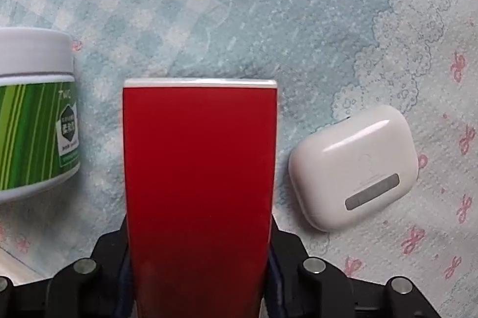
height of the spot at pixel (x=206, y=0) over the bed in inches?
Roughly 0.0 inches.
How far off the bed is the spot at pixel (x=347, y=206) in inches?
Roughly 0.6 inches.
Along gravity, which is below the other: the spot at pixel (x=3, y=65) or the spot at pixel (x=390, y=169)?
The spot at pixel (x=390, y=169).
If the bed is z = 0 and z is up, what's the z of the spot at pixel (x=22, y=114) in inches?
Roughly 1.8 inches.
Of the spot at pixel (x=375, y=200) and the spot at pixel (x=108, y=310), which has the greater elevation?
The spot at pixel (x=108, y=310).
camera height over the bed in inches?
Roughly 4.9 inches.
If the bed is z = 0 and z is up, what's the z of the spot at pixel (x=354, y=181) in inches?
Roughly 0.6 inches.
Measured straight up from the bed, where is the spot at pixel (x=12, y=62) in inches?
Roughly 1.9 inches.
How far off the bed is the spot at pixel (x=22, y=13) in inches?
Roughly 0.0 inches.
